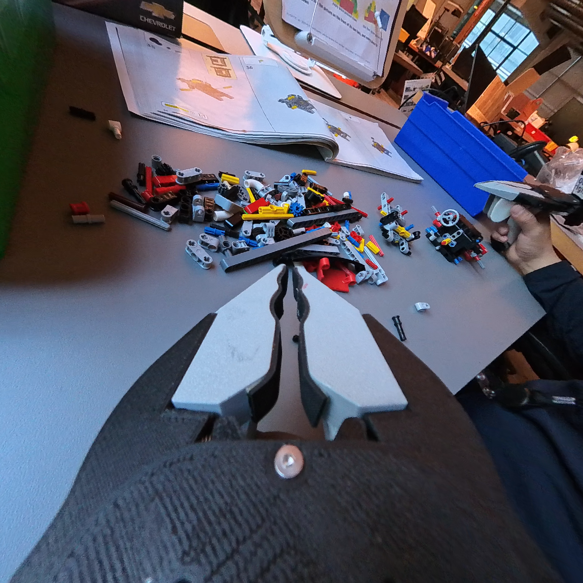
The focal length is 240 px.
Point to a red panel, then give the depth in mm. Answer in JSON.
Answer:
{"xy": [339, 276], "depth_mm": 237}

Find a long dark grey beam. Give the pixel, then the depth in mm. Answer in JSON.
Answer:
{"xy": [277, 249], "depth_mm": 205}

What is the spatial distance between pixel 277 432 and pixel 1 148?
0.670 ft

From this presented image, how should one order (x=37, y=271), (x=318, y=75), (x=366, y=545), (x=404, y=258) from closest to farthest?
(x=366, y=545) < (x=37, y=271) < (x=404, y=258) < (x=318, y=75)

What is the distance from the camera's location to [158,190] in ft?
0.62

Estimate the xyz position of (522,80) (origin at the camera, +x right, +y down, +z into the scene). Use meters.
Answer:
(2.420, -2.210, 2.567)

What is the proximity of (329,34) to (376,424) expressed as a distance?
61.5 cm

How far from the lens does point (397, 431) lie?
0.06 m

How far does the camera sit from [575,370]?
418mm

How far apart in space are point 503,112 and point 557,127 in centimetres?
335.4

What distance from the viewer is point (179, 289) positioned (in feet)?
0.53

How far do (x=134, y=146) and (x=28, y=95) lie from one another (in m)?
0.06

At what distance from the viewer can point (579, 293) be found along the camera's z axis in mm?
414

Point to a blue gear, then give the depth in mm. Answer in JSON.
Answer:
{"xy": [296, 209], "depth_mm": 247}

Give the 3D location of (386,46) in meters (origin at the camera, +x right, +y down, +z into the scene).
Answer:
(0.202, -0.523, 0.522)

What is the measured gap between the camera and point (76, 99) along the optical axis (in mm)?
209

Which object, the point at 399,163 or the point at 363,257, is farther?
the point at 399,163

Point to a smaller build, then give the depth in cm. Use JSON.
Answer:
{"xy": [396, 224], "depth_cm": 30.9}

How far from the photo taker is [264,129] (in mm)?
306

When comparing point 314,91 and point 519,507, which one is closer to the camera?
point 519,507

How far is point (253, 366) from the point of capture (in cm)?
7.5
